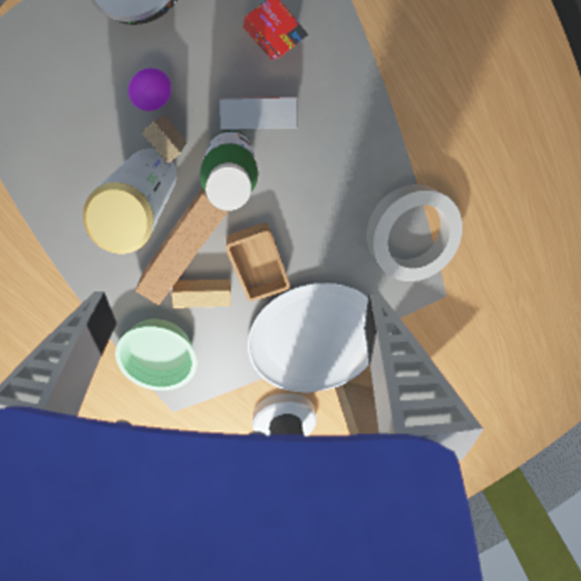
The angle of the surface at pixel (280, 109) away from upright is 90°.
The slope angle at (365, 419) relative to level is 90°.
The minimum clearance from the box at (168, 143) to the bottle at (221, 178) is 0.020 m.
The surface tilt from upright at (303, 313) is 90°.
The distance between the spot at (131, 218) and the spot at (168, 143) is 0.090 m.
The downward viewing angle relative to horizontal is 58°.
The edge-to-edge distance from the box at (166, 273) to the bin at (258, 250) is 0.022 m.
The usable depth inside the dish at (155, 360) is 0.024 m.
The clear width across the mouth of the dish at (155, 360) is 0.088 m.
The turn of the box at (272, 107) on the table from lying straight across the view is 0°.
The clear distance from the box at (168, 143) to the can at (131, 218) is 0.007 m.
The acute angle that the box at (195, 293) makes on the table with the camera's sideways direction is 2°.
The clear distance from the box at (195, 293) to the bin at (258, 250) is 0.012 m.
